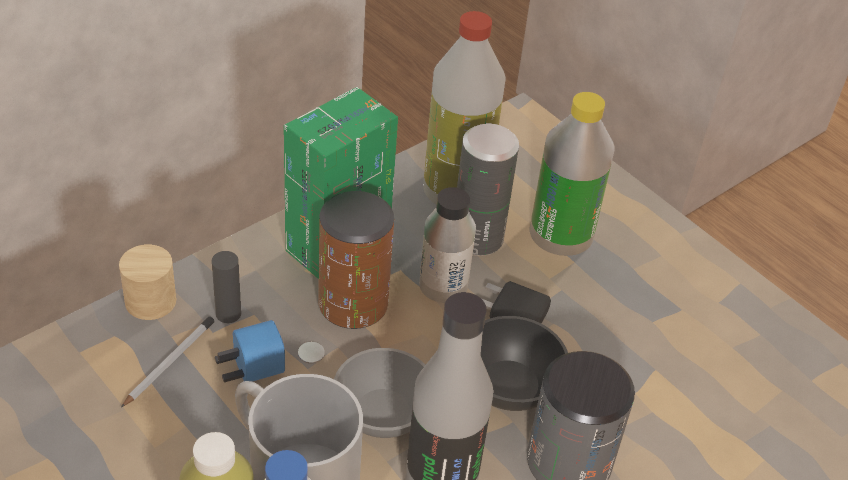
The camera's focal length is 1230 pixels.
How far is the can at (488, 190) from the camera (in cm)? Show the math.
Real span ≈ 5.1 cm
Edge pixels: (457, 186), (510, 193)
Apparent span = √((510 − 457)² + (193 − 186)²) = 53 px
Depth = focal length × real span ÷ apparent span = 1230 × 5.1 ÷ 53 = 118.4 cm
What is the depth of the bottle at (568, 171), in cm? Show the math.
Real span ≈ 6.3 cm
Edge pixels: (541, 166), (606, 180)
Apparent span = √((606 − 541)² + (180 − 166)²) = 66 px
Depth = focal length × real span ÷ apparent span = 1230 × 6.3 ÷ 66 = 117.4 cm
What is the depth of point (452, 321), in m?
0.865
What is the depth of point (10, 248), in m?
1.478
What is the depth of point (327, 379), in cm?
98.9
